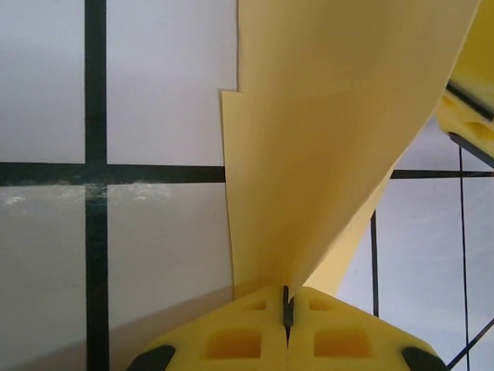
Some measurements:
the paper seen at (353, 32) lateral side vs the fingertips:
right
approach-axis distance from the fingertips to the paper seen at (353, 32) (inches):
1.1
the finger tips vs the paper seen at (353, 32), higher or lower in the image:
lower
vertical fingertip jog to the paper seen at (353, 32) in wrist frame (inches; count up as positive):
2.5
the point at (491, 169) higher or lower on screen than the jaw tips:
higher
